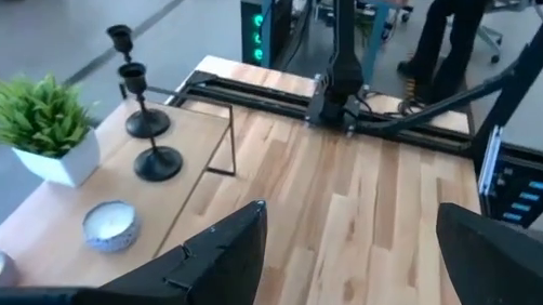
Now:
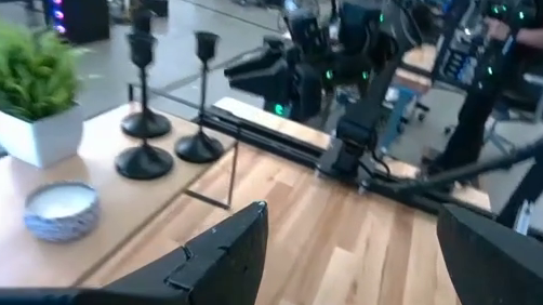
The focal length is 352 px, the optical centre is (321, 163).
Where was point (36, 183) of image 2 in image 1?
[79, 204]
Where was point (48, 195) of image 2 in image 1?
[95, 215]
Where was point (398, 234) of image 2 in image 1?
[385, 170]
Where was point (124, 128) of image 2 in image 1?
[130, 131]
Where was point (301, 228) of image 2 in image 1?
[300, 182]
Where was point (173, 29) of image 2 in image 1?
out of view
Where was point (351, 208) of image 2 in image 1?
[341, 153]
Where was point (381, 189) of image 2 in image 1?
[367, 130]
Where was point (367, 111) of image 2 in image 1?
[344, 63]
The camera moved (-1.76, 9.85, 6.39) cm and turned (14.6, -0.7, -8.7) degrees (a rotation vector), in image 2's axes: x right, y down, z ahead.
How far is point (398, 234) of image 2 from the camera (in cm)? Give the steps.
Same point in image 1: (385, 170)
Lens distortion: small
With the camera's turn undone = (385, 170) rotated by (-14.6, 0.7, 8.7) degrees = (383, 273)
Shift in y = 273 - 234 = 39 px
Pixels from centre = 273 - 163 = 110 px
Depth = (focal length × move down - pixels from centre × move ahead) / shift = (352 × 9.85 - 110 × 6.39) / 39 = (3467.2 - 702.9) / 39 = 2764.3 / 39 = 70.9 cm
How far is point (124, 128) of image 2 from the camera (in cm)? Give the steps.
Same point in image 1: (130, 131)
Lens distortion: small
With the camera's turn undone = (130, 131) rotated by (-14.6, 0.7, 8.7) degrees = (136, 193)
Shift in y = 193 - 128 = 65 px
Pixels from centre = 193 - 163 = 30 px
Depth = (focal length × move down - pixels from centre × move ahead) / shift = (352 × 9.85 - 30 × 6.39) / 65 = (3467.2 - 191.7) / 65 = 3275.5 / 65 = 50.4 cm
